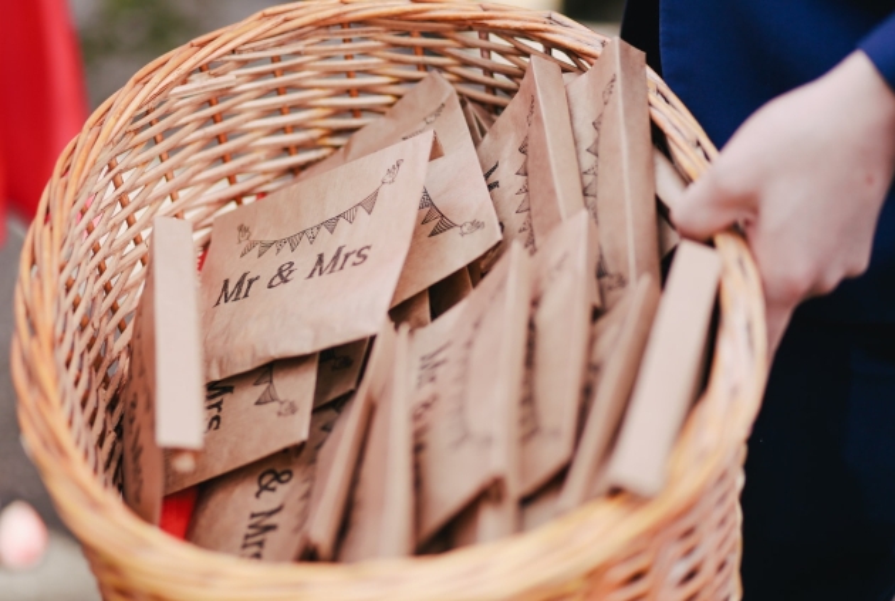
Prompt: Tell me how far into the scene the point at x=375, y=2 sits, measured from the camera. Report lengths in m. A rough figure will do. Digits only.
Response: 0.76

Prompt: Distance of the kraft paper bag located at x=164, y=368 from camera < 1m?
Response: Yes

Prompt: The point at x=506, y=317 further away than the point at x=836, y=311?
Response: No

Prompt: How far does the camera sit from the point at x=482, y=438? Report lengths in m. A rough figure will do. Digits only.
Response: 0.55

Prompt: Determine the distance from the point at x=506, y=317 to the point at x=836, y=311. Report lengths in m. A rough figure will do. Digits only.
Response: 0.22

